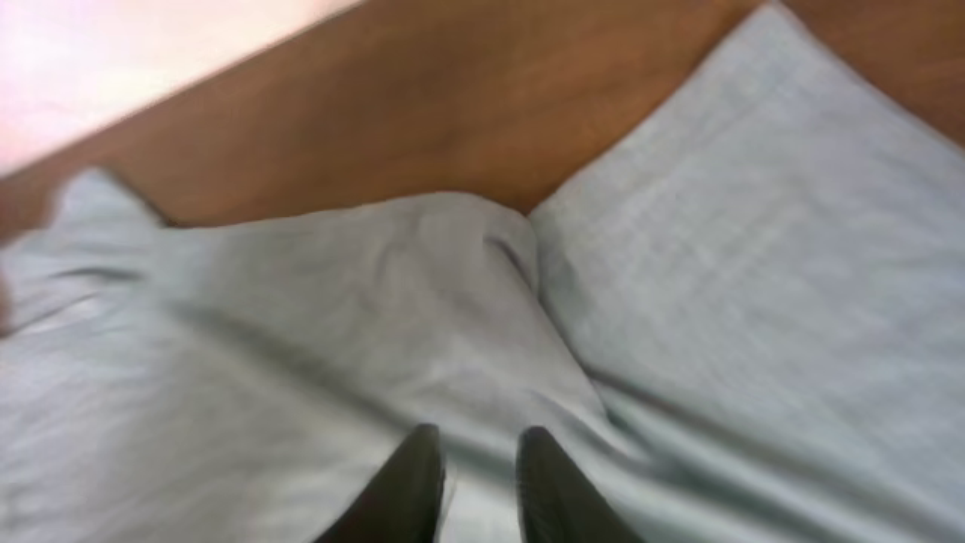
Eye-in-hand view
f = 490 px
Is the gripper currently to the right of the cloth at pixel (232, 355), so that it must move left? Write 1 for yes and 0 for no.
1

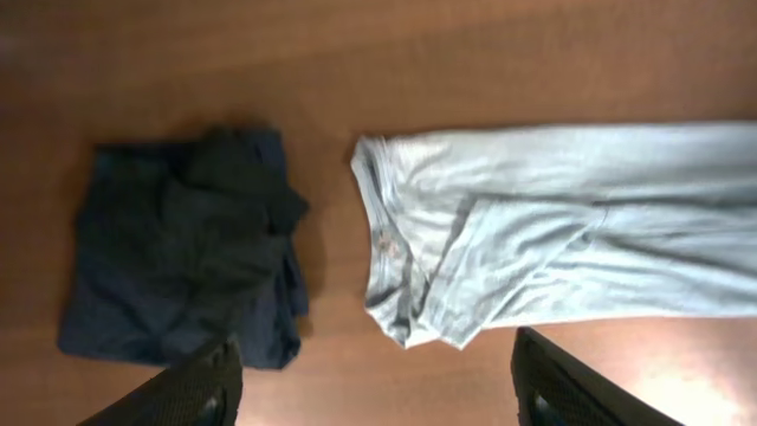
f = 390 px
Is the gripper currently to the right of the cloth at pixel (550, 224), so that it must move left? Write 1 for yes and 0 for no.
0

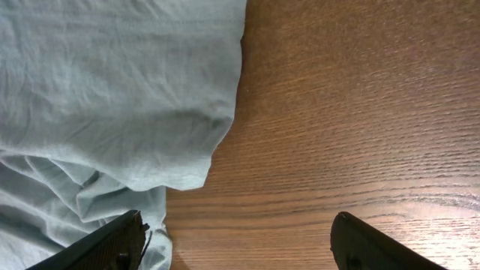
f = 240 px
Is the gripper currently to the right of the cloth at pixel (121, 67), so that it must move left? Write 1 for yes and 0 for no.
1

